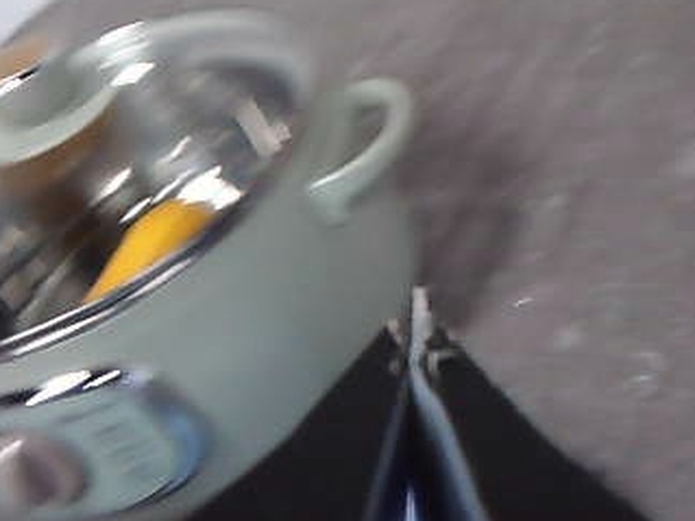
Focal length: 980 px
Q1. how far away is the point at (480, 467) from the camera in this shot
A1. 9 centimeters

Q2. depth of the steamer at pixel (133, 295)
A2. 37 centimeters

Q3. Give the depth of the point at (70, 325) relative to the camera.
A3. 37 centimeters

